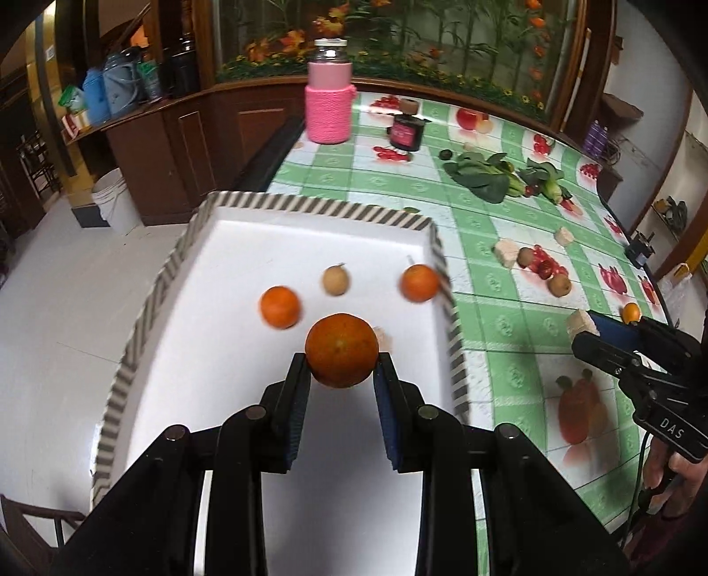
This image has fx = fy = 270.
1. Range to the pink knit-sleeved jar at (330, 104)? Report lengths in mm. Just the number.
358
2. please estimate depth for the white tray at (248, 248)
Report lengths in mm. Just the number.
247
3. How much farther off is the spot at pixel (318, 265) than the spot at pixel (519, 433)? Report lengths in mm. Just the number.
183
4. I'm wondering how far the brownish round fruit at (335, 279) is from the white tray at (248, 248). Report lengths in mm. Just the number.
95
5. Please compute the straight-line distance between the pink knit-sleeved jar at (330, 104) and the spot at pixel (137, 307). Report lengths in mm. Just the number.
1246
